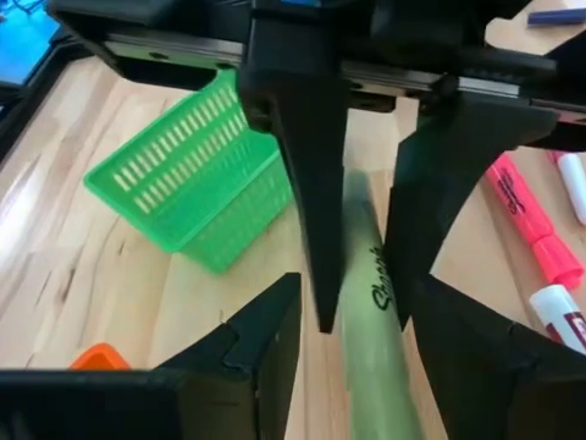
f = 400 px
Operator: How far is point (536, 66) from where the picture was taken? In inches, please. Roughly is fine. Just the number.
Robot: 4
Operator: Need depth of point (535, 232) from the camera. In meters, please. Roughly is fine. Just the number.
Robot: 0.21
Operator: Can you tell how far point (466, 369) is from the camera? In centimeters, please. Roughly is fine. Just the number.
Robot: 7
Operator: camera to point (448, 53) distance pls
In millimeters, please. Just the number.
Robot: 105
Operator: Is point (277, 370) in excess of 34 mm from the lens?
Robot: Yes
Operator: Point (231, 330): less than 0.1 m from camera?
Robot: Yes
